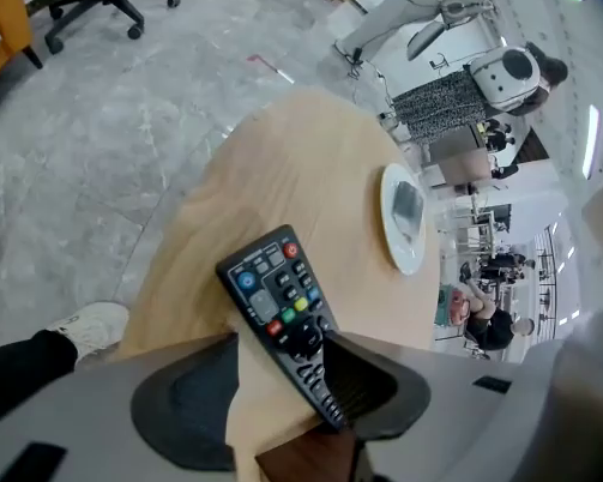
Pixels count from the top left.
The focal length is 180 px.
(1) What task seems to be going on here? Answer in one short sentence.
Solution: The gripper seems to be picking up or putting down a remote control.
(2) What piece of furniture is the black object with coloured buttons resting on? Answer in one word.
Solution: Table
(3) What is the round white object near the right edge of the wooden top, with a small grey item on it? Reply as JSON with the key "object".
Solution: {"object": "plate"}
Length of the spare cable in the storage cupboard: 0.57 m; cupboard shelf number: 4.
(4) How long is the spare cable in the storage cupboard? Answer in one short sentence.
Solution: The spare cable is 0.57 m long.
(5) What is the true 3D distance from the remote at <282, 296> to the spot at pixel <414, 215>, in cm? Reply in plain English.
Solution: Estimated: 21.0 cm.
